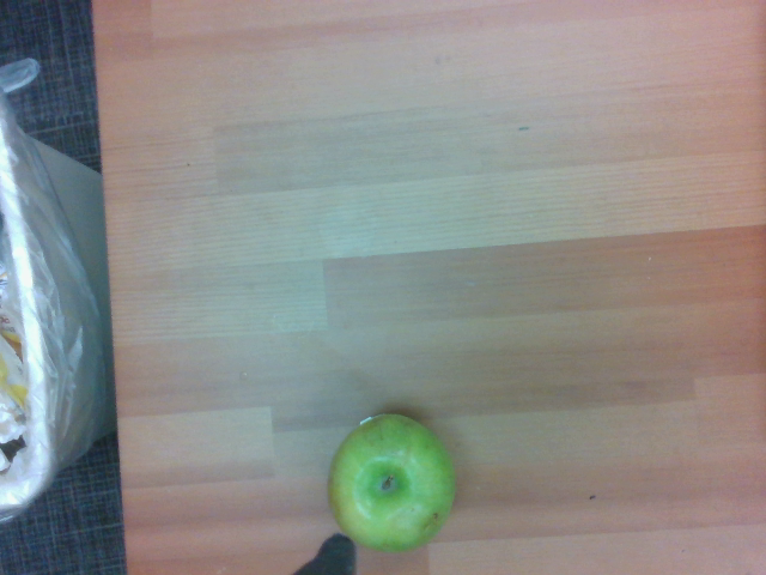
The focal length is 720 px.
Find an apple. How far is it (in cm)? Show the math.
Pixel: (391, 472)
Edge pixels: (391, 415), (391, 551)
Apparent size = 551 - 415 = 136 px
True size: about 6.9 cm
Depth = focal length * true size / apparent size = 720 * 6.9 / 136 = 36.5 cm
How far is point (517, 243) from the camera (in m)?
0.427
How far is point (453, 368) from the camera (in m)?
0.421
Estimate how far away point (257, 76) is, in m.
0.435
